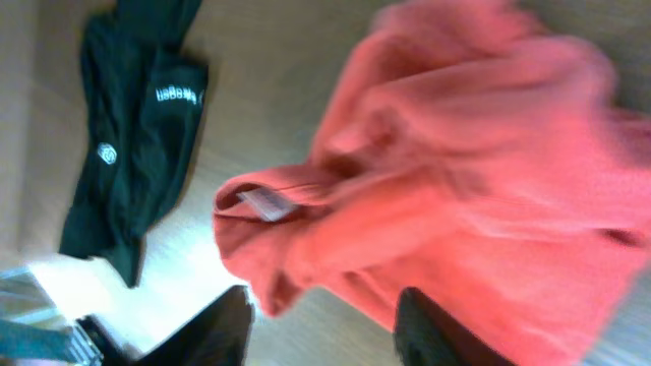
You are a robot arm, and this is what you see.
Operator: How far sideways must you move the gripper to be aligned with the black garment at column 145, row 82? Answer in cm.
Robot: 21.7 centimeters left
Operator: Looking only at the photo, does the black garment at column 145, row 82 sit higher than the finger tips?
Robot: yes
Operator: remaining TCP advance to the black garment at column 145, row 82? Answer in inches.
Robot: 13.3 inches
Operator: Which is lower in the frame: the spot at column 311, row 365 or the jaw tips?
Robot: the spot at column 311, row 365
